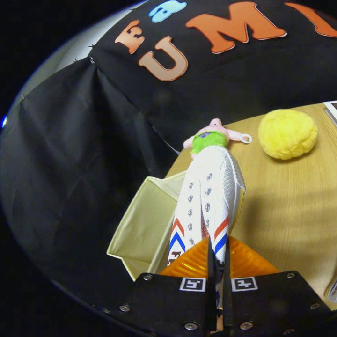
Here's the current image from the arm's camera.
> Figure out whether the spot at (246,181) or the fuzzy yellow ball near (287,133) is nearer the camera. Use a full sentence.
Of the two, the fuzzy yellow ball near (287,133) and the spot at (246,181), the one nearest the camera is the fuzzy yellow ball near (287,133).
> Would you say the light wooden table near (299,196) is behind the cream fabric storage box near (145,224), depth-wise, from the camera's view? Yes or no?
no
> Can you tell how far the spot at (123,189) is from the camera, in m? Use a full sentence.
Measured from the camera, the spot at (123,189) is 0.967 meters away.
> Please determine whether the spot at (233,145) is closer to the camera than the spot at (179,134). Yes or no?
yes
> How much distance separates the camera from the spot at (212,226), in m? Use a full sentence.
The distance between the camera and the spot at (212,226) comes out to 0.117 meters.
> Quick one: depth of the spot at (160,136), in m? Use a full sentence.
The spot at (160,136) has a depth from the camera of 1.159 meters.
